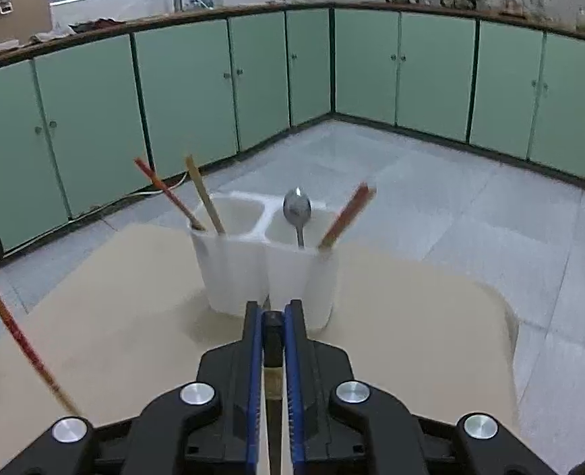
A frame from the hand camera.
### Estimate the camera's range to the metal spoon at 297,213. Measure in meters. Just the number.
0.42

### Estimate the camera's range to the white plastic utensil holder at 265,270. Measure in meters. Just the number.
0.41

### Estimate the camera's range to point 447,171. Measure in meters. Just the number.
1.97

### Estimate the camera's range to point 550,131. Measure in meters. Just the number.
1.78

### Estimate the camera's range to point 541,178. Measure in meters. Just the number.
1.88

